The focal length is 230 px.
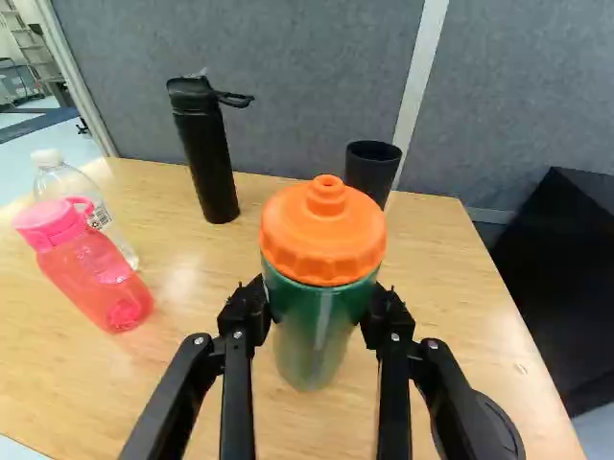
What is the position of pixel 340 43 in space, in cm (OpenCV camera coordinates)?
(4.9, -39.3, 45.4)

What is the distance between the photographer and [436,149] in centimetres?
54.9

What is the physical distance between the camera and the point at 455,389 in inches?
3.84

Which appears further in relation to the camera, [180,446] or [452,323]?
[452,323]

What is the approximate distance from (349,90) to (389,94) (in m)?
0.088

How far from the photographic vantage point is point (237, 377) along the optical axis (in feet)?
0.334

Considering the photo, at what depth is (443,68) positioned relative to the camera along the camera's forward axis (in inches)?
17.67

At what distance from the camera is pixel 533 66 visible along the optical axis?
418 mm

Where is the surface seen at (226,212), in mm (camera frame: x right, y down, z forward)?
(-179, -54, 463)

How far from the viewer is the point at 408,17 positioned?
41.1 cm

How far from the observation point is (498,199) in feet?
1.968

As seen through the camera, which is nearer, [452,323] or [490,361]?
[490,361]

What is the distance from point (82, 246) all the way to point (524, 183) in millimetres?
836

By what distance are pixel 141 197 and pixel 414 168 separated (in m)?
0.673

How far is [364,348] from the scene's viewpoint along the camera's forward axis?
0.950 ft

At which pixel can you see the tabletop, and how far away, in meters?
(96, 393), 0.241 meters

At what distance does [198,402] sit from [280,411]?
158 mm

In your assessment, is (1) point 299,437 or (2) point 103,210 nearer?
(1) point 299,437
